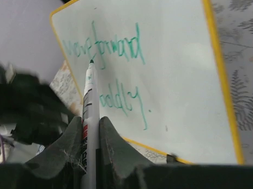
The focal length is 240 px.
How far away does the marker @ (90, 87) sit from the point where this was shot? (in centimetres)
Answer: That's 15 cm.
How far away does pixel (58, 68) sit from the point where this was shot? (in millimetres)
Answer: The camera is 971 mm from pixel (58, 68).
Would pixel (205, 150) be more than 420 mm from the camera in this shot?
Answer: no
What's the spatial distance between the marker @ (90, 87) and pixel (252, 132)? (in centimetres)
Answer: Roughly 28 cm in a straight line.
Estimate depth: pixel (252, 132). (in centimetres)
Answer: Pixel (252, 132) sits about 34 cm away.
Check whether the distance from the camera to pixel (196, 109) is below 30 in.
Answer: yes
